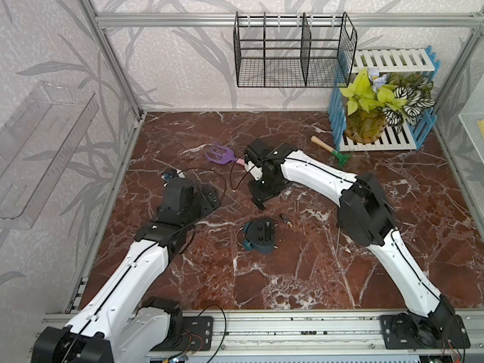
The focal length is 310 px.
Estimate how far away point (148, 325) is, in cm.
58.4
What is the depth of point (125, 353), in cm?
49.7
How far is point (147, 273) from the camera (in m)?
0.522
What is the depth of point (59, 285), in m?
0.829
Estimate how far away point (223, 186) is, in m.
1.016
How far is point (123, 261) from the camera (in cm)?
53.2
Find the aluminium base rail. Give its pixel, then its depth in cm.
(227, 332), 76.5 cm
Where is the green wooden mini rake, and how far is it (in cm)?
(341, 158), 108.8 cm
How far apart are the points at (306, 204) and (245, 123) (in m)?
0.404
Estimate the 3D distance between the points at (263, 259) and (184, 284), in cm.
22.0
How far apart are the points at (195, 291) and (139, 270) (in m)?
0.352
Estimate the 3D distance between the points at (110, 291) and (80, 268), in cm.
54.9
